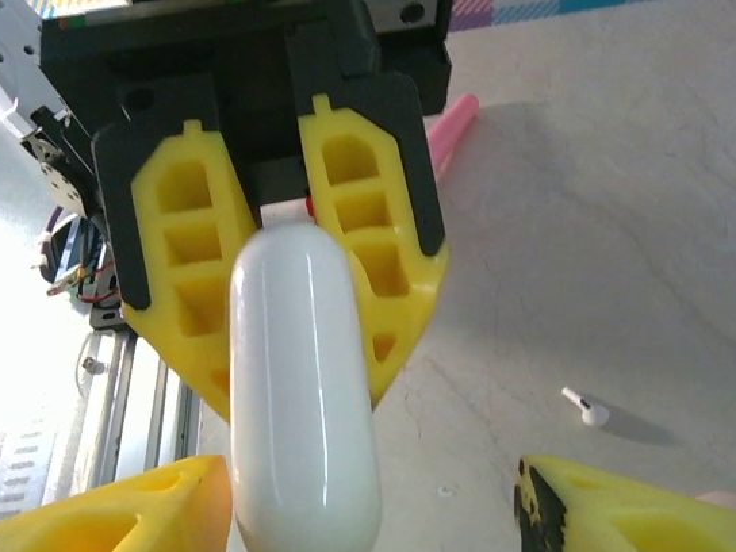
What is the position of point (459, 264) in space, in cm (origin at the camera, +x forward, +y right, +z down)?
(43.2, 7.4, -0.9)

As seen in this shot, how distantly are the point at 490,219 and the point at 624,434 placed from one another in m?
0.20

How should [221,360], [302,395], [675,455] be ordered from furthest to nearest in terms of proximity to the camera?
1. [675,455]
2. [221,360]
3. [302,395]

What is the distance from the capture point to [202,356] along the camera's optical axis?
10.3 centimetres

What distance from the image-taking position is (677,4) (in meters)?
0.62

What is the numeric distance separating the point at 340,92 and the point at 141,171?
43 mm

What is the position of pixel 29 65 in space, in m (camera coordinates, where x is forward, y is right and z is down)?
(0.326, -0.210, -0.130)

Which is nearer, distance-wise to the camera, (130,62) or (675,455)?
(130,62)

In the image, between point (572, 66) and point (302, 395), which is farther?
point (572, 66)

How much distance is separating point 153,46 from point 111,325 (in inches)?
14.23

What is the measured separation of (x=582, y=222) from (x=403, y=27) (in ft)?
1.17

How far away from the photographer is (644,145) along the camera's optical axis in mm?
489

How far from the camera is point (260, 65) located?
0.12m

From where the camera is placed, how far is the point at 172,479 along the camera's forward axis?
0.262ft

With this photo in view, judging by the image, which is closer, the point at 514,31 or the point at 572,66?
the point at 572,66

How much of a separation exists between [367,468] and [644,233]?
0.42m

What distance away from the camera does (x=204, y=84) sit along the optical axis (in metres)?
0.11

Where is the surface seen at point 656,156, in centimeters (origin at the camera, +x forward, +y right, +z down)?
(47.9, 26.0, -10.8)

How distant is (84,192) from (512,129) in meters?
0.38

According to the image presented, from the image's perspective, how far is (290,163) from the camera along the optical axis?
0.487ft

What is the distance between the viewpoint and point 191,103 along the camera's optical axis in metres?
0.11

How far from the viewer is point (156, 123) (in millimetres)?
107

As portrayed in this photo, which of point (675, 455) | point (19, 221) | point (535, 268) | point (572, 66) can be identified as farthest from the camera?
point (572, 66)
